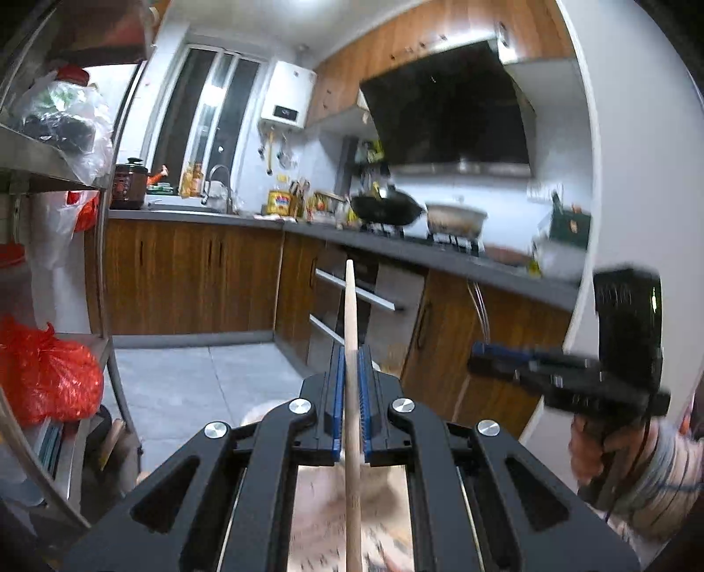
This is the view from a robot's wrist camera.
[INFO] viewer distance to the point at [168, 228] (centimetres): 115.0
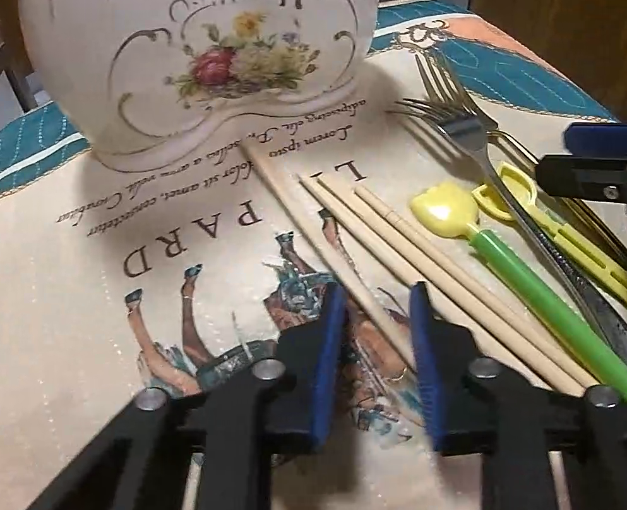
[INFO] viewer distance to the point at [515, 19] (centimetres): 46.5
